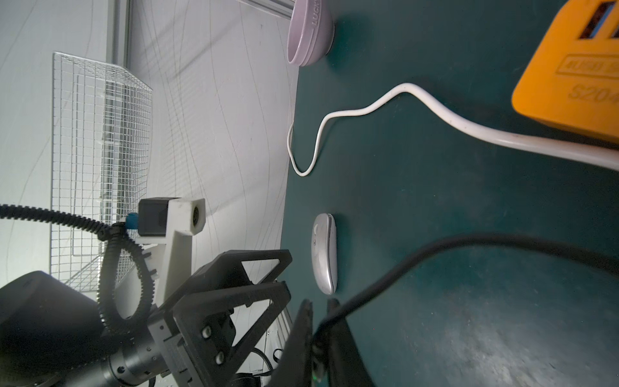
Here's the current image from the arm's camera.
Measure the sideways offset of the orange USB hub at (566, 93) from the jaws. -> 11.0 centimetres right.
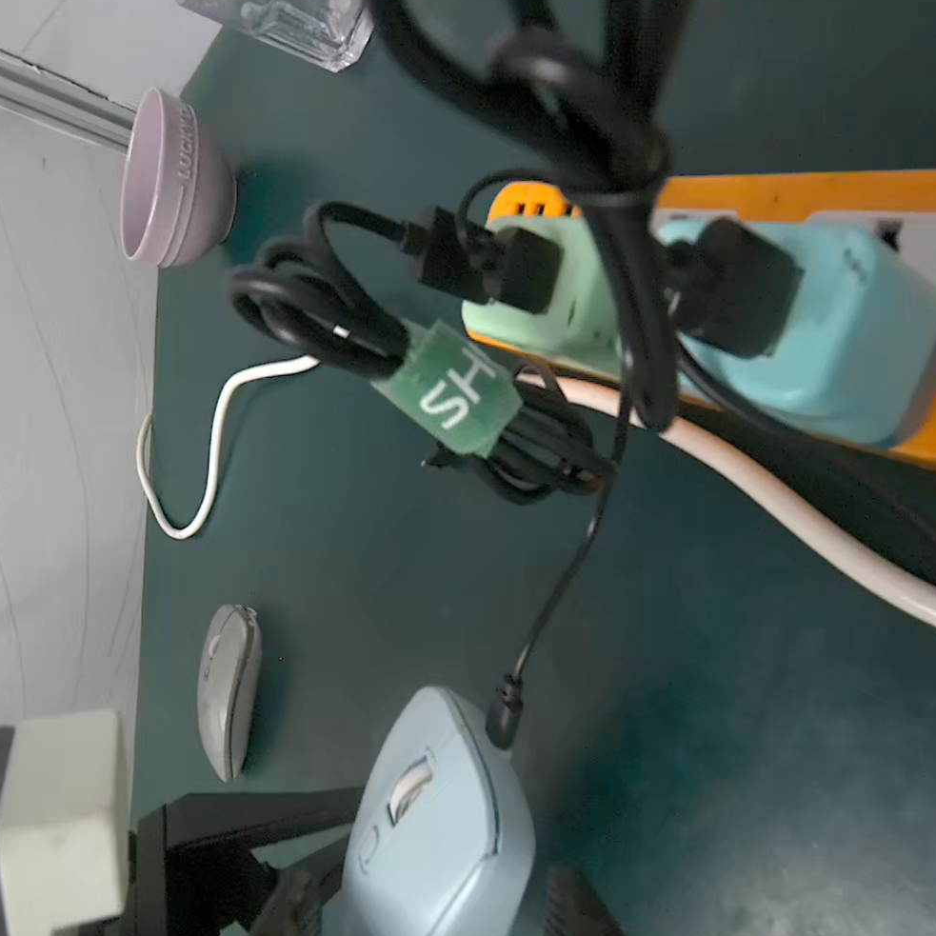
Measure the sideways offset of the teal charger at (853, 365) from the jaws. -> 6.8 centimetres right.
